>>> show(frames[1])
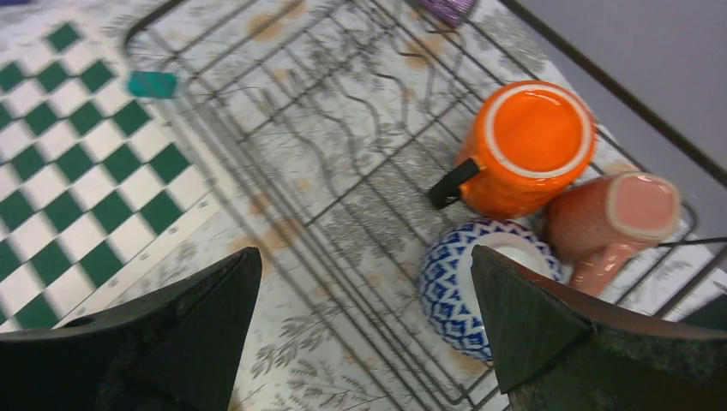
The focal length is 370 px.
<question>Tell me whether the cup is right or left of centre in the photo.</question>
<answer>right</answer>
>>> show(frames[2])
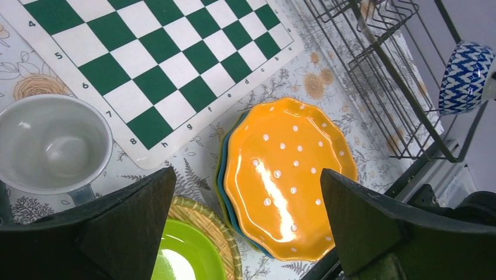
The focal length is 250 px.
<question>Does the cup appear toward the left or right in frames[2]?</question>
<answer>left</answer>
